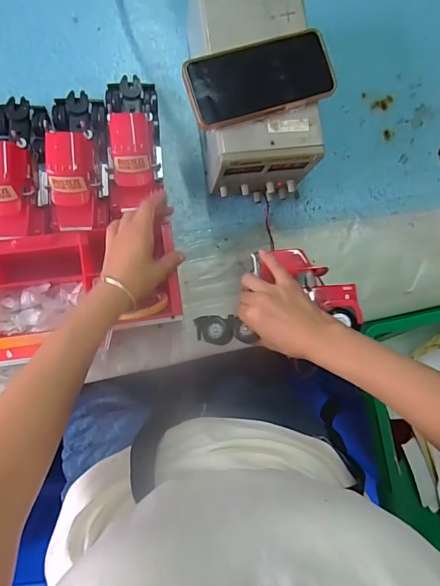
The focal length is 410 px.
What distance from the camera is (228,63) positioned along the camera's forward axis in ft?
1.475

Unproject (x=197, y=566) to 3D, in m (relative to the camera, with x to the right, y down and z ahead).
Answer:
(-0.010, 0.129, 0.193)

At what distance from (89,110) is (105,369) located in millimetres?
366

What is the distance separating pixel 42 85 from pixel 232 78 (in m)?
0.312

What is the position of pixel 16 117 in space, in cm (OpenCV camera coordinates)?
(-27.7, -23.9, 55.3)

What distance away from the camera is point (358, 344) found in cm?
41.5

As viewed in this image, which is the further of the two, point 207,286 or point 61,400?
point 207,286

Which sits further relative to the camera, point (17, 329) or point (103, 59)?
point (103, 59)

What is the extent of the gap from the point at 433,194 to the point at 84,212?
1.773ft

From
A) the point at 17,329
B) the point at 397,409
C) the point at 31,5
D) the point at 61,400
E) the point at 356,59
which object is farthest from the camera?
the point at 356,59

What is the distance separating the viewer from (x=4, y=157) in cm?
49.3

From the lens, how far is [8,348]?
0.474 metres

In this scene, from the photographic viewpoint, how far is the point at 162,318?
49.9cm

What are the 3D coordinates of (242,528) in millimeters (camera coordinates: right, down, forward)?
(12, 126, 217)

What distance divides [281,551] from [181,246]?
458 mm

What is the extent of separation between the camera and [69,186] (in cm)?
49.1

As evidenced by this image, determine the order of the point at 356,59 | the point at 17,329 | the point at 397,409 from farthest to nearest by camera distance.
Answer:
the point at 356,59
the point at 17,329
the point at 397,409

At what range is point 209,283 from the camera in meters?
0.605

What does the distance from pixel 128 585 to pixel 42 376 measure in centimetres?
19.7

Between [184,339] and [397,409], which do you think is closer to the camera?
[397,409]

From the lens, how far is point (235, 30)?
0.474m

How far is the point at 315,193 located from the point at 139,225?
31.0cm

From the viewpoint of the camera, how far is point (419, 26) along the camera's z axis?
2.193ft
